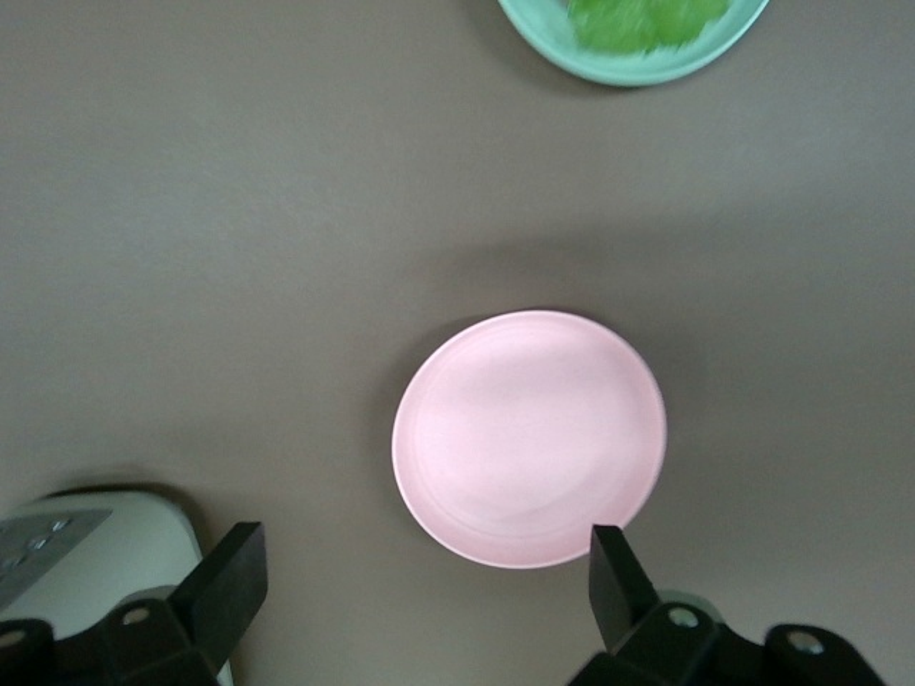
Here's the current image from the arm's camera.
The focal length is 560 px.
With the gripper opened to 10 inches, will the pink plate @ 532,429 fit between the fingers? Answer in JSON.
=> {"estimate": true}
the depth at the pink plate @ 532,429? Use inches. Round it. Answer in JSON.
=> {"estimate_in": 17}
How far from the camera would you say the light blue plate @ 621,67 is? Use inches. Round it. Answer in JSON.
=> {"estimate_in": 14}
